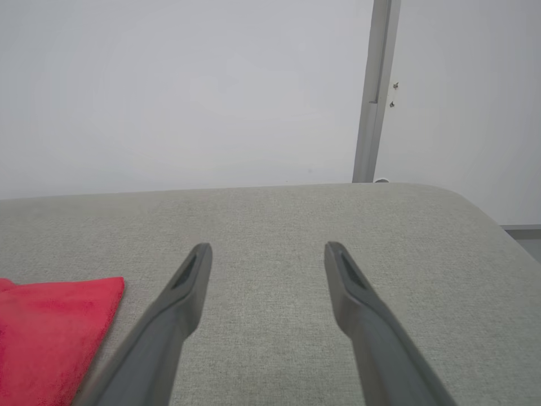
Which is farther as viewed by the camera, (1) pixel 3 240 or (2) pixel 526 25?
(2) pixel 526 25

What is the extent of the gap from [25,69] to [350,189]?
2.238 ft

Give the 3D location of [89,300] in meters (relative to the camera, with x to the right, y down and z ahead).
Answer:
(-0.168, 0.091, 0.251)

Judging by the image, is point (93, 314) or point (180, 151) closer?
point (93, 314)

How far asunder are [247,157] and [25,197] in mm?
580

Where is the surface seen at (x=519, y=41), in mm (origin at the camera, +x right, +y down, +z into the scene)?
(517, -335, 562)

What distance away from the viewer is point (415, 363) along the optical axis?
60mm

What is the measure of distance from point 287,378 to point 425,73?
648mm

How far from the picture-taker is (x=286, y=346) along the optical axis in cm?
22.8

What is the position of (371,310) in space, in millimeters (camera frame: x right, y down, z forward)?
(27, 29, 75)

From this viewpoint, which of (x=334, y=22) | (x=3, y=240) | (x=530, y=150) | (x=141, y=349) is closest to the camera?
(x=141, y=349)

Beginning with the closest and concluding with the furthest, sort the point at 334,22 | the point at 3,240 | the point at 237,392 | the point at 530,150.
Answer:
the point at 237,392 → the point at 3,240 → the point at 334,22 → the point at 530,150

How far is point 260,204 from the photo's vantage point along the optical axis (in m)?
0.410

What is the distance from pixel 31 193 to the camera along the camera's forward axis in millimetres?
671

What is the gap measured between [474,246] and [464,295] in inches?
3.43

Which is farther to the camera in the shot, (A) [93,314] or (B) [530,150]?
(B) [530,150]

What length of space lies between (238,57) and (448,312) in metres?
0.537

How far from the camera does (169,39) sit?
0.522 meters

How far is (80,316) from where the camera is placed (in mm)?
236

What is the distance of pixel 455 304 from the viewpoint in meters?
0.256

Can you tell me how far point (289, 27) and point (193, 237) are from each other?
0.438 metres

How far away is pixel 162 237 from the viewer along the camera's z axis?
1.149 ft

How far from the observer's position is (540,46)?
56.6cm
